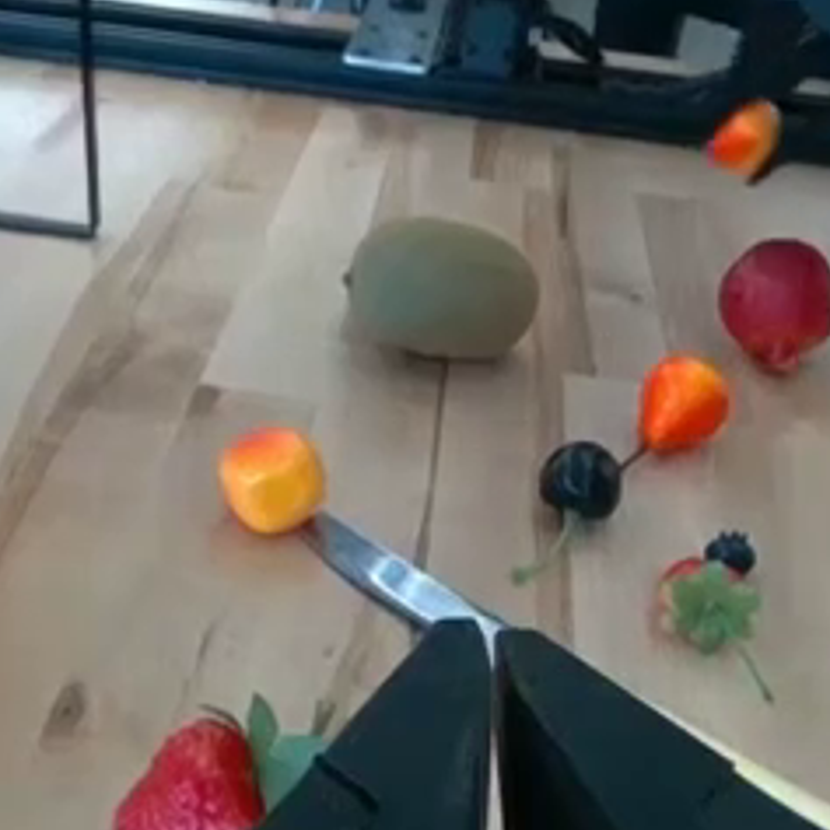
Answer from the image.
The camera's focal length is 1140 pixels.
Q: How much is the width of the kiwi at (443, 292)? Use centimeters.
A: 5.0cm
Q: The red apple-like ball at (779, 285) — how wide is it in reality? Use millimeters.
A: 45mm, roughly.
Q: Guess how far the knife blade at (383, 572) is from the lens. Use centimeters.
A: It's 32.8cm away.
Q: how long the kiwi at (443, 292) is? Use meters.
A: close to 0.071m
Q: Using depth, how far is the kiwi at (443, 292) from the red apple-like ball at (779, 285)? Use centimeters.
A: About 13.5cm.
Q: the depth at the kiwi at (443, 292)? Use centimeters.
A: About 41.4cm.
